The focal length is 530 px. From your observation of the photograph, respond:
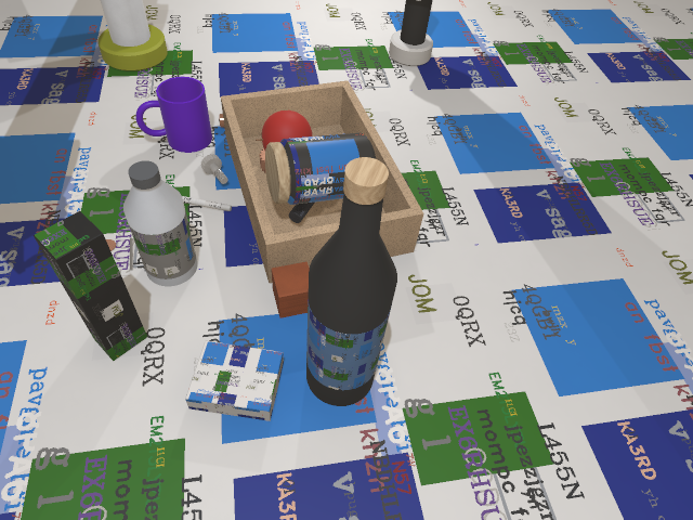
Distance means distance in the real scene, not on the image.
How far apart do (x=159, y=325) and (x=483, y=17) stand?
965mm

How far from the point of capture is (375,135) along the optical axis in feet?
2.454

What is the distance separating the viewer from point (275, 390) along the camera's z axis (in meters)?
0.560

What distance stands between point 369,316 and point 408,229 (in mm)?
257

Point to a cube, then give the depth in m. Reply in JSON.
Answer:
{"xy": [290, 288], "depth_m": 0.609}

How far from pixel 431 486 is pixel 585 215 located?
477 millimetres

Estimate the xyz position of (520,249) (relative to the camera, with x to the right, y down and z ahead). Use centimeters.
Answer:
(24.2, -1.4, 73.2)

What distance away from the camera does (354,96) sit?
0.805 meters

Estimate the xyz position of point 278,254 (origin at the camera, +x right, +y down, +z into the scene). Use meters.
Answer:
(-0.081, -0.007, 0.627)

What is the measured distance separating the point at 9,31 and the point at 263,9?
1.591 ft

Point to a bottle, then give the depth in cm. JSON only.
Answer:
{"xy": [351, 291], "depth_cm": 41.7}

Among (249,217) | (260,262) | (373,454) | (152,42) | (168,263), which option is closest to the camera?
(373,454)

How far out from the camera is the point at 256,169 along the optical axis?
0.792 meters

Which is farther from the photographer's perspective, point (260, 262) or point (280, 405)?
point (260, 262)

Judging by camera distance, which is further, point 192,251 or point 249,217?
point 249,217

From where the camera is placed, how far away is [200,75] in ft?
3.093

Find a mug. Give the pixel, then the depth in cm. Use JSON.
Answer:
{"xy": [182, 116], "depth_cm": 75.9}

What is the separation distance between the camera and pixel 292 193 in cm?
66.0

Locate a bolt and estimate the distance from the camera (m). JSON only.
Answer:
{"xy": [213, 167], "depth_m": 0.764}

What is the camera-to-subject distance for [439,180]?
811 mm

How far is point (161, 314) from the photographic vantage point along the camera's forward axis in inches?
24.64
